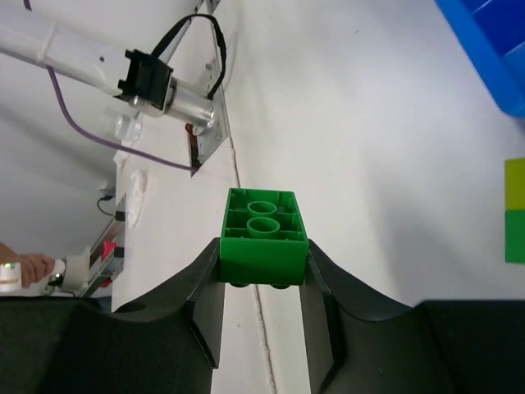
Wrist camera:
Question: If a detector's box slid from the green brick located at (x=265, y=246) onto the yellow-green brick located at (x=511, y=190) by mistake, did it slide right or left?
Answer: Right

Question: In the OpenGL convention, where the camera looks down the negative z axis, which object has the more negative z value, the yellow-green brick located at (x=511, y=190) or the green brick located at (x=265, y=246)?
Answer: The yellow-green brick

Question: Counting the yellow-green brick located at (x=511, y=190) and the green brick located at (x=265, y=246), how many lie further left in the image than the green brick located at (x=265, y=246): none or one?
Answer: None

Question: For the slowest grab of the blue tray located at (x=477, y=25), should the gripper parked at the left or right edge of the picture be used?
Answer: Left

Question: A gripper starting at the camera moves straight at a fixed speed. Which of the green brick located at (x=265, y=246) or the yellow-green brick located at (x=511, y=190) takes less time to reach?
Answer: The green brick

